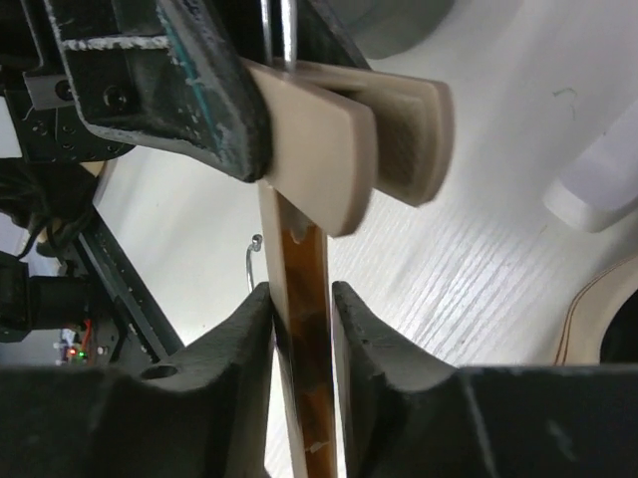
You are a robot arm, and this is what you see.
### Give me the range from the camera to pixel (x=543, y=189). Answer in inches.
8.5

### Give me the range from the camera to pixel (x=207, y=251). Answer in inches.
15.2

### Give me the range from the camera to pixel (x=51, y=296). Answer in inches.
18.5

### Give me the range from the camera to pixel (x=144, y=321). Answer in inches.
17.5

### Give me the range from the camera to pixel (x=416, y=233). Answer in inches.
10.2

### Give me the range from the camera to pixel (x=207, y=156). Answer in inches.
3.4

